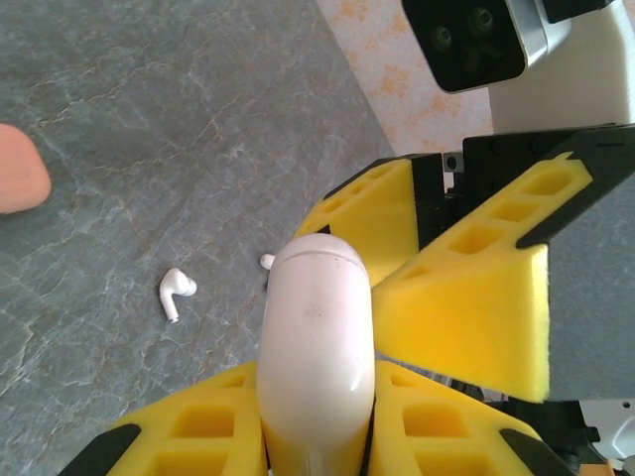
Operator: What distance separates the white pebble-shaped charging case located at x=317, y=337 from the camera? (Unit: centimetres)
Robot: 6.2 centimetres
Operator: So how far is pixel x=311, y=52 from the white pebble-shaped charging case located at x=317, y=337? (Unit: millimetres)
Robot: 536 millimetres
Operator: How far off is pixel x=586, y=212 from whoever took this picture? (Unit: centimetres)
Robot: 7.5 centimetres
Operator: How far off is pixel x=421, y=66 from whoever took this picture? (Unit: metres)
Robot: 0.629 metres
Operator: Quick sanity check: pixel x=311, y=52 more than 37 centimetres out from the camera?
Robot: yes
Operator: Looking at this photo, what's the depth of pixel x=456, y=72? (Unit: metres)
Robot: 0.139 metres
